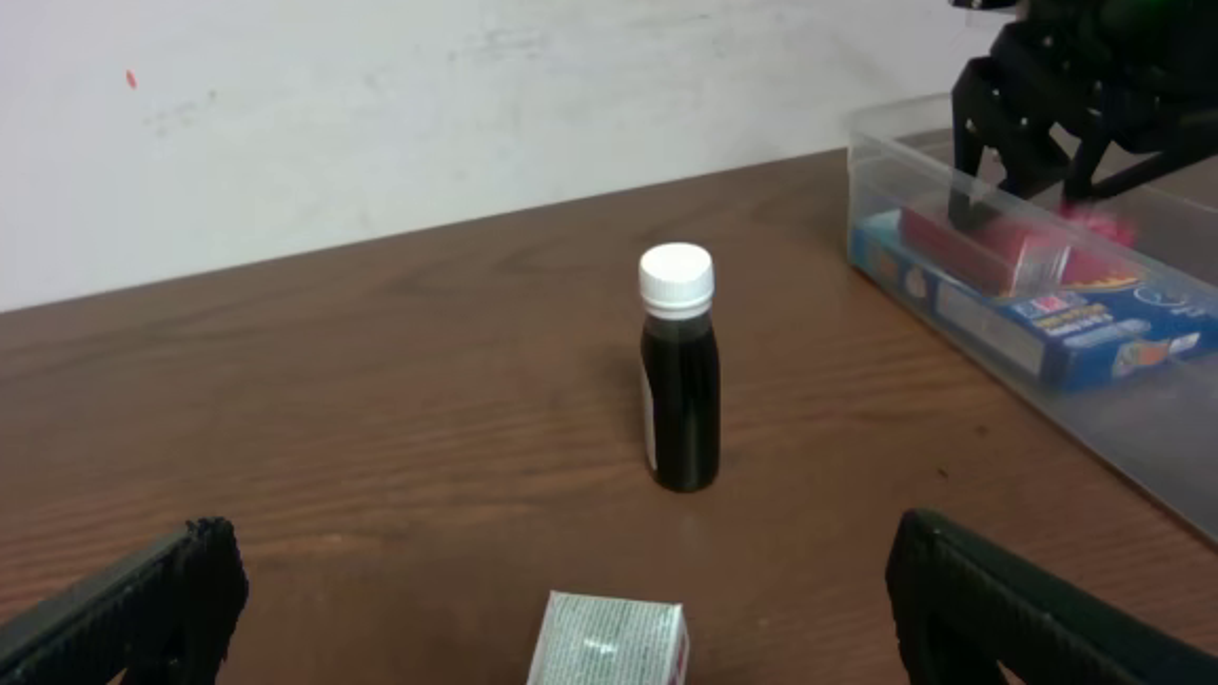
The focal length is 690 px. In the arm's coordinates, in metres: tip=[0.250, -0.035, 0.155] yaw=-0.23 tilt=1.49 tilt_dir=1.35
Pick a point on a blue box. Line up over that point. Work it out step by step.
Blue box: pixel (1084, 336)
Spot straight below the gripper: below the image
Error right in the image ~ 0.219 m
Error up in the image ~ 0.182 m
Image right, in the arm's axes = (cos(yaw), sin(yaw)) = (cos(-0.23), sin(-0.23)) = (0.974, -0.228)
Image up, in the arm's axes = (-sin(yaw), cos(yaw)) = (0.228, 0.974)
Move = error right * image right + error up * image up = 0.219 * (0.974, -0.228) + 0.182 * (0.228, 0.974) = (0.255, 0.127) m
Target = tip + move = (0.250, -0.035) + (0.255, 0.127) = (0.505, 0.092) m
Distance to move = sqrt(0.255**2 + 0.127**2) = 0.285 m
Lined up to begin with (within 0.02 m)? 0.285 >= 0.02, so no
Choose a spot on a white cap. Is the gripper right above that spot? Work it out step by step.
White cap: pixel (677, 264)
Spot straight below the gripper: below the image
Error right in the image ~ 0.045 m
Error up in the image ~ 0.181 m
Image right, in the arm's axes = (cos(yaw), sin(yaw)) = (cos(-0.23), sin(-0.23)) = (0.974, -0.228)
Image up, in the arm's axes = (-sin(yaw), cos(yaw)) = (0.228, 0.974)
Move = error right * image right + error up * image up = 0.045 * (0.974, -0.228) + 0.181 * (0.228, 0.974) = (0.085, 0.166) m
Target = tip + move = (0.250, -0.035) + (0.085, 0.166) = (0.335, 0.131) m
Distance to move = sqrt(0.085**2 + 0.166**2) = 0.186 m
Lined up (within 0.02 m)? 0.186 >= 0.02, so no
